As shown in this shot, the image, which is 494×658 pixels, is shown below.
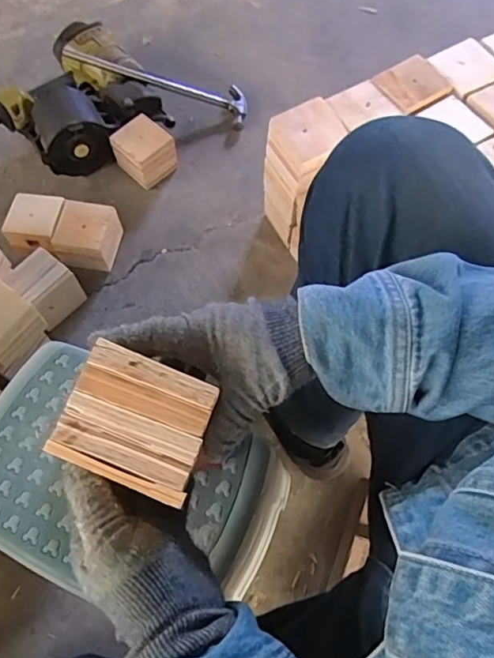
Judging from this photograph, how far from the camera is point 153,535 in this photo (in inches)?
13.66

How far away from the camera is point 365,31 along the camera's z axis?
1217 mm

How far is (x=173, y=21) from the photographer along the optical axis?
123.5 cm

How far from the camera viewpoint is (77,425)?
327 millimetres

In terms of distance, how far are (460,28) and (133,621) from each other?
137.4cm

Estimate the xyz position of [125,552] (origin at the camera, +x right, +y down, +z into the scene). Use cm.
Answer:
(-7.6, 13.9, 32.3)

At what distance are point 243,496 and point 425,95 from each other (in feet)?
2.159

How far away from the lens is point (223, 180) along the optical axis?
1.067 meters

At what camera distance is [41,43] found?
1173 mm

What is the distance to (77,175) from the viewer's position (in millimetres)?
1042

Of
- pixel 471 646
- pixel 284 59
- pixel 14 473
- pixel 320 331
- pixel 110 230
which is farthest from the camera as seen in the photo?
pixel 284 59

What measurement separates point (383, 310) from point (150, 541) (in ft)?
0.709

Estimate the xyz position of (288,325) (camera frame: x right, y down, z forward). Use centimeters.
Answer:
(2.9, -0.2, 36.6)

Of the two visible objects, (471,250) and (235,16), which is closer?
(471,250)

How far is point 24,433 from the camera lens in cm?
55.4

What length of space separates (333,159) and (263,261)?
479 mm

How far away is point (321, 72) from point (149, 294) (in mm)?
652

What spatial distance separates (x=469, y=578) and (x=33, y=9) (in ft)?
4.899

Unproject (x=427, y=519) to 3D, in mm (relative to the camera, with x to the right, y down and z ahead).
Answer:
(112, 119, 329)

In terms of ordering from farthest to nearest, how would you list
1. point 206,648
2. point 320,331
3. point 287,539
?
point 287,539
point 320,331
point 206,648

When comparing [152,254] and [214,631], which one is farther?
[152,254]

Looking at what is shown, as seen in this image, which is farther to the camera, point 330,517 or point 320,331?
point 330,517

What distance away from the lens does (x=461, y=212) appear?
43.7cm
